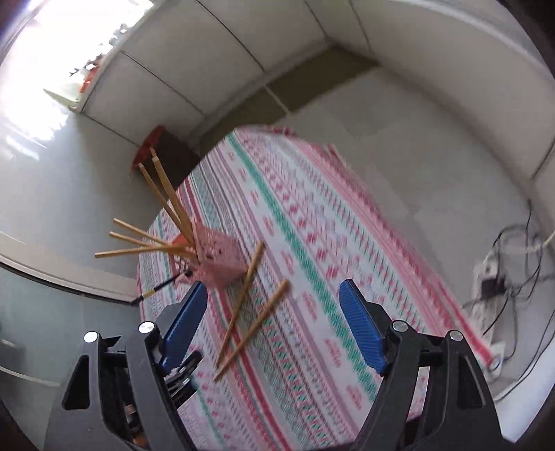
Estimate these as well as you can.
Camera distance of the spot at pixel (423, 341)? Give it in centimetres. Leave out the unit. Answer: 6.1
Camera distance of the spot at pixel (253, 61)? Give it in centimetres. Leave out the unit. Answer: 82.3
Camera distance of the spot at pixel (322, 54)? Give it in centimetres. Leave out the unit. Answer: 84.1
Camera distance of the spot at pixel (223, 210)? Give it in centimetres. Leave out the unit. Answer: 41.9
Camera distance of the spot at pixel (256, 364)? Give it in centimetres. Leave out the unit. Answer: 27.5
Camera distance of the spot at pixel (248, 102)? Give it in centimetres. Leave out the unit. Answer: 100.5
